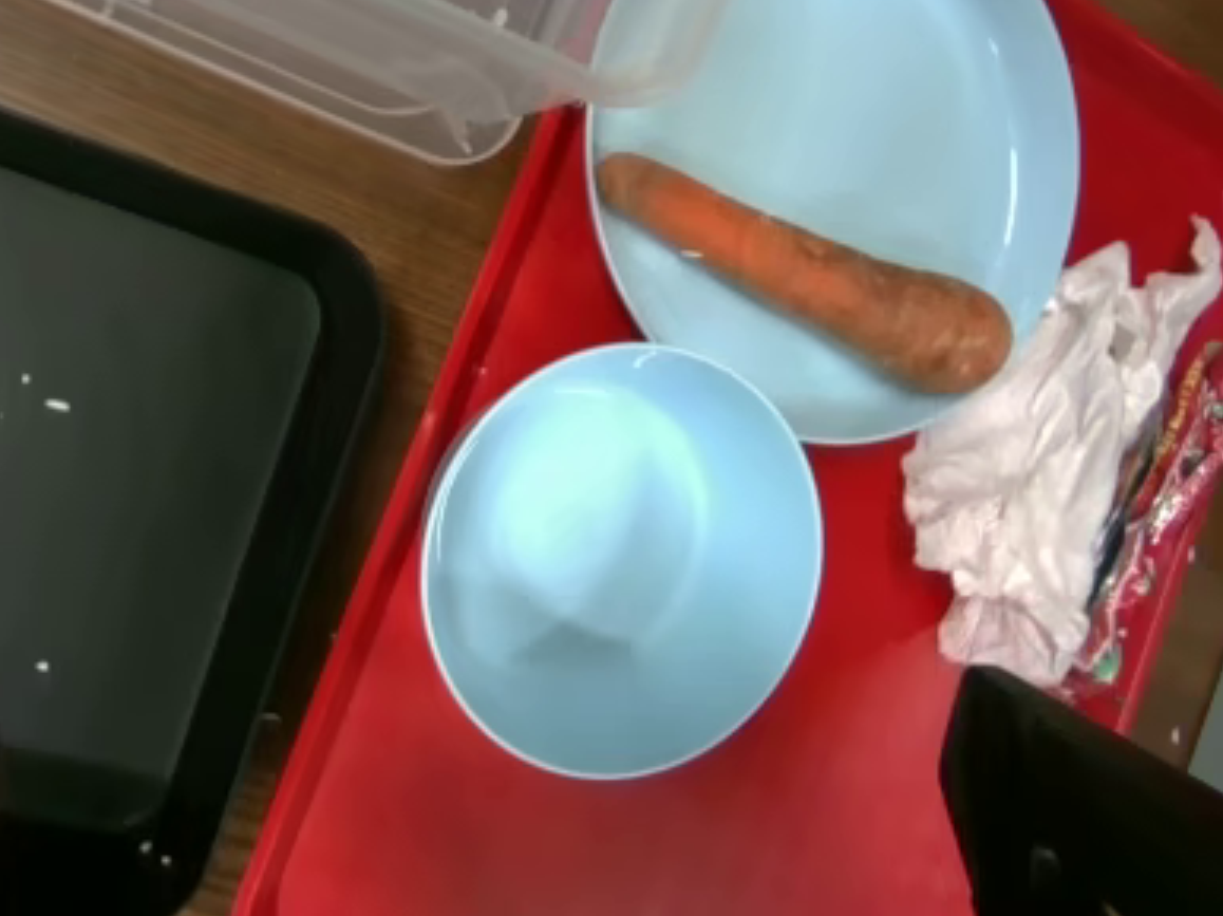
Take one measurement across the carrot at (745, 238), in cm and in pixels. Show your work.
Physical size ≈ 14.1 cm
Endpoints: (599, 165), (998, 365)
Size in pixels = √((998 − 599)² + (365 − 165)²) = 446 px
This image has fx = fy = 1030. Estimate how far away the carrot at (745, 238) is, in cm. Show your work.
Distance from the camera = focal length × physical size ÷ size in pixels = 1030 × 14.1 ÷ 446 = 32.6 cm
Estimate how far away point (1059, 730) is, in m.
0.079
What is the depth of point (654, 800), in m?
0.337
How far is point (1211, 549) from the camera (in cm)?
41.3
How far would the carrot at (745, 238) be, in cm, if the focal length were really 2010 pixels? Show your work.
Distance from the camera = focal length × physical size ÷ size in pixels = 2010 × 14.1 ÷ 446 = 63.5 cm
